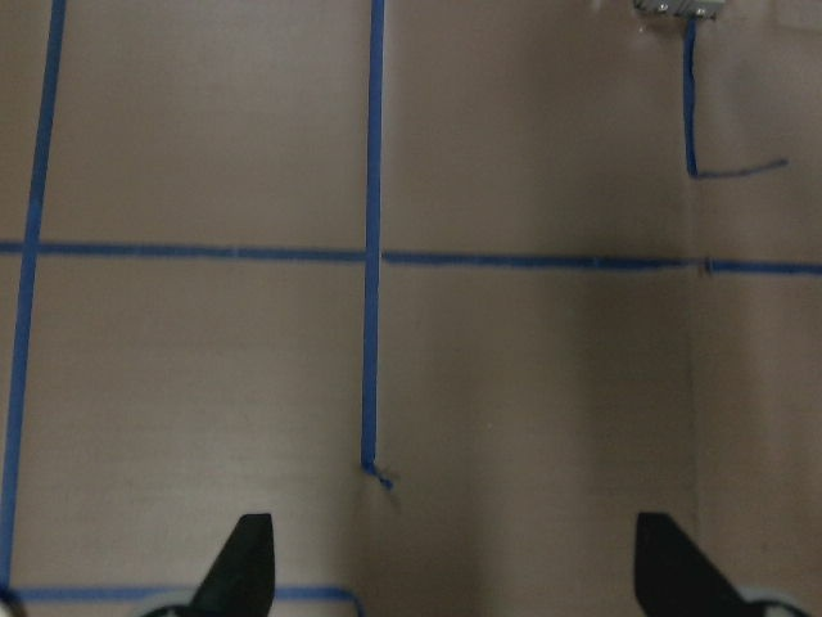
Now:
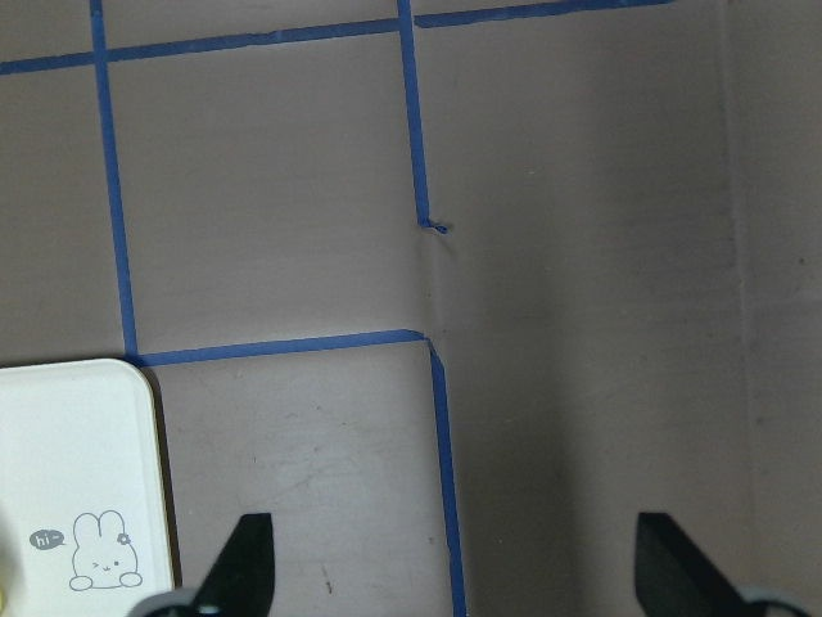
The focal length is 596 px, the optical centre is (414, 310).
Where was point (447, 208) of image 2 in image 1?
[395, 456]
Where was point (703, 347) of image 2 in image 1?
out of view
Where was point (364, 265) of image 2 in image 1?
[295, 513]
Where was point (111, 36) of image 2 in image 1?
[47, 231]
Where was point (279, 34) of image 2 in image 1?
[235, 249]
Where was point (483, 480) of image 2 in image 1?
out of view
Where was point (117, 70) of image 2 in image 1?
[47, 265]
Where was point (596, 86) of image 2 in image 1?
[563, 342]
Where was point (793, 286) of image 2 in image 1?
[757, 575]
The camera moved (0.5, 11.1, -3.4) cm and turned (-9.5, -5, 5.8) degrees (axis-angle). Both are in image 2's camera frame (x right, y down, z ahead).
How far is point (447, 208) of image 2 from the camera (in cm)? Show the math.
Same point in image 1: (395, 456)
Lens distortion: small
With the camera's turn undone = (395, 456) rotated by (9.5, 5, -5.8) degrees = (456, 353)
Shift in y = 353 − 208 = 145 px
Pixels from centre = 353 − 310 = 43 px
Depth = (focal length × move down − pixels from centre × move ahead) / shift = (596 × 11.1 − 43 × (-3.4)) / 145 = (6615.6 − (-146.2)) / 145 = 6761.8 / 145 = 46.6 cm
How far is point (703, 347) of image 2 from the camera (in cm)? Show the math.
Same point in image 1: out of view, so can't triangulate
Depth by eye ≈ 46.4 cm
